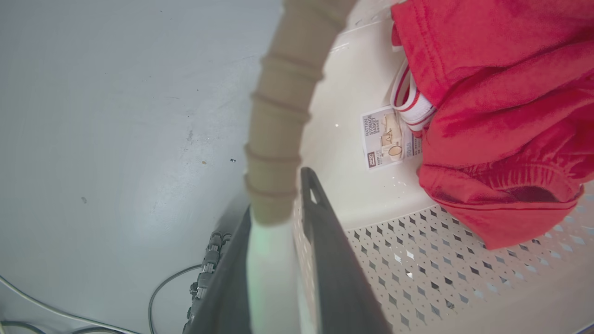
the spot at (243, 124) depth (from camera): 16.3in
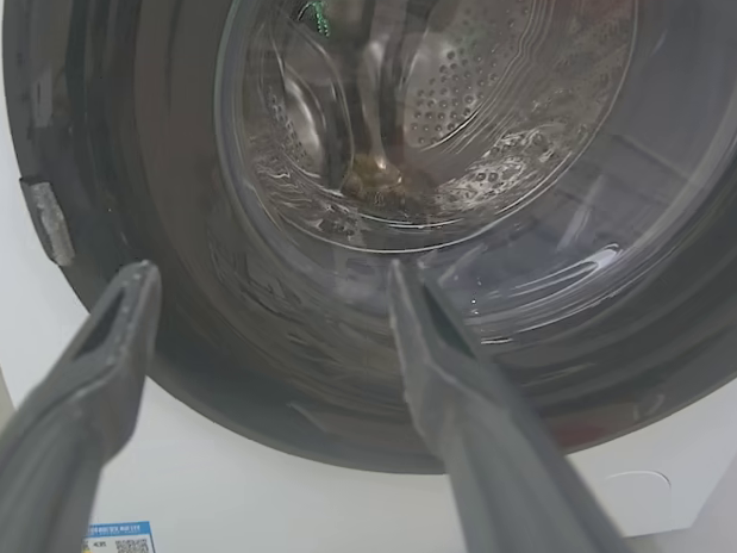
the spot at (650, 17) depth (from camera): 14.2in
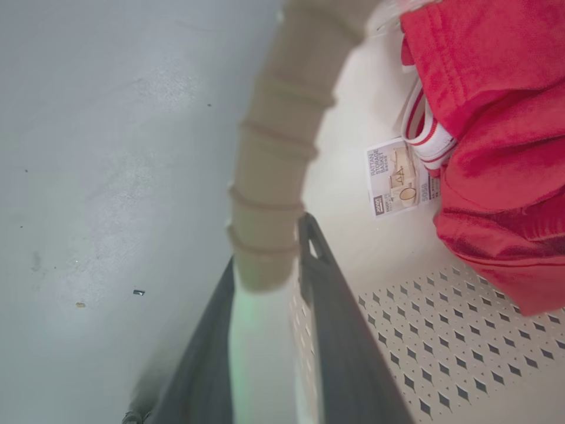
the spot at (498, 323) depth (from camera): 8.9in
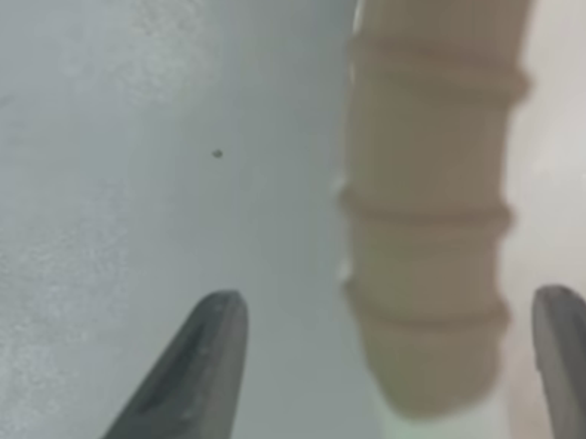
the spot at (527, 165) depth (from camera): 8.7in
